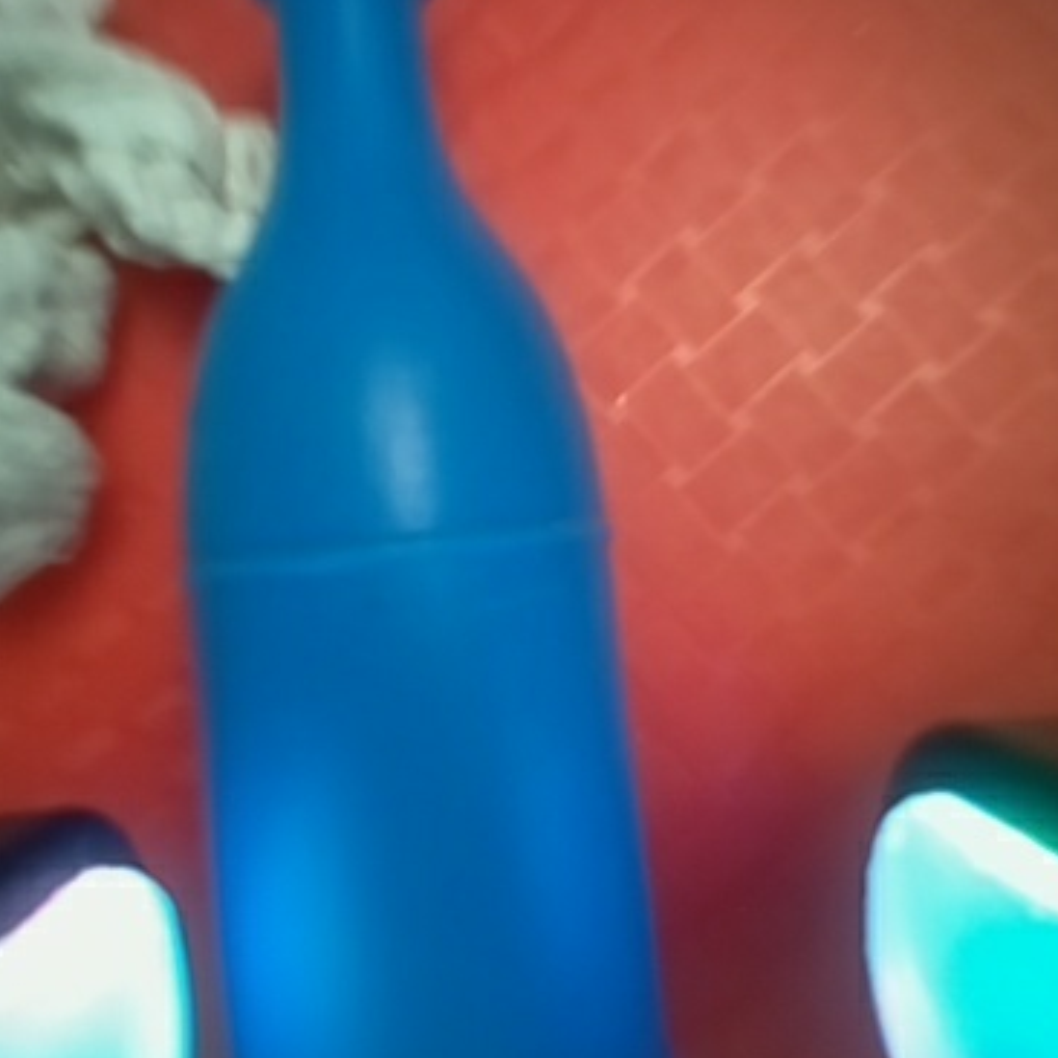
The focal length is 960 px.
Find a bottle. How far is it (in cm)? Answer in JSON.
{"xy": [429, 862], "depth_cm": 6.3}
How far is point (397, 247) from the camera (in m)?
0.07
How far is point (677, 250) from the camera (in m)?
0.10
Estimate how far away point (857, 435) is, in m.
0.09
